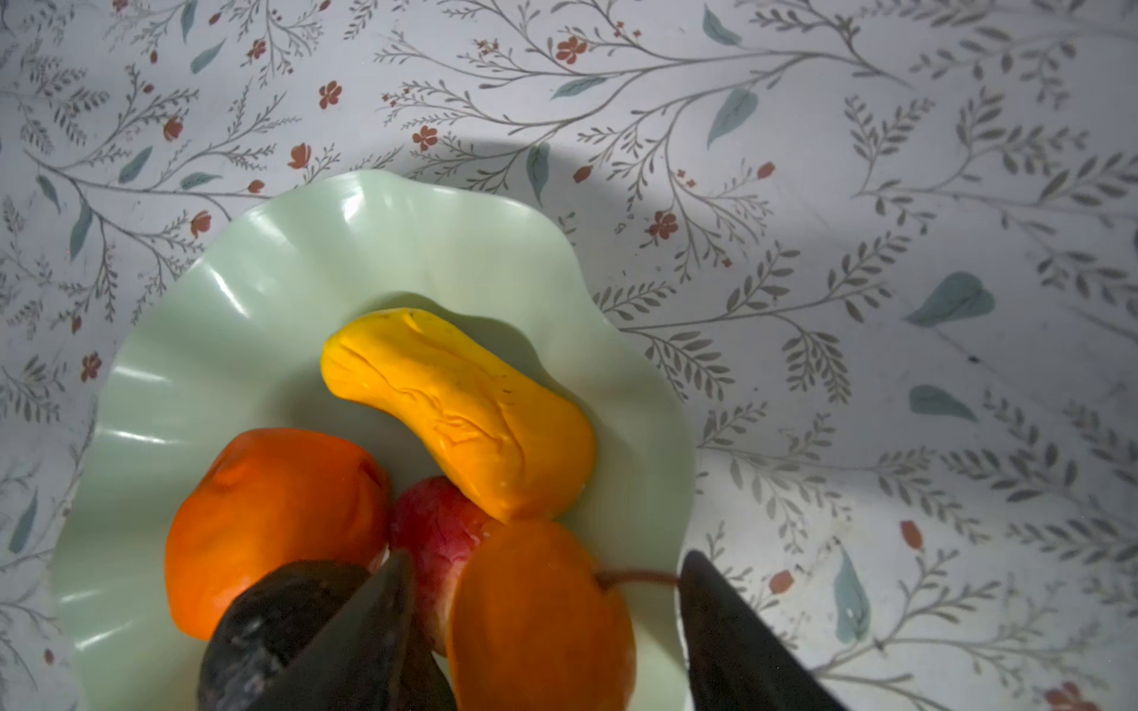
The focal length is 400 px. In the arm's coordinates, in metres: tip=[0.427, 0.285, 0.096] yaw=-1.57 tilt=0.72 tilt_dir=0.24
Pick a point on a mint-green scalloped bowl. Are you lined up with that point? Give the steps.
Mint-green scalloped bowl: at (369, 240)
Where the gripper would land if lowered vertically: (554, 562)
Error right in the image: about -0.079 m
Error up in the image: about 0.103 m
Image right, in the arm's axes = (cos(yaw), sin(yaw)) = (cos(-1.57), sin(-1.57)) = (0.001, -1.000)
Image up, in the arm's axes = (-sin(yaw), cos(yaw)) = (1.000, 0.001)
Move = error right * image right + error up * image up = -0.079 * (0.001, -1.000) + 0.103 * (1.000, 0.001) = (0.103, 0.079) m
Goal = tip + move = (0.427, 0.285) + (0.103, 0.079) = (0.530, 0.364) m
Length of the move = sqrt(0.103^2 + 0.079^2) = 0.130 m
Lined up (within 0.02 m)? 0.130 >= 0.02, so no
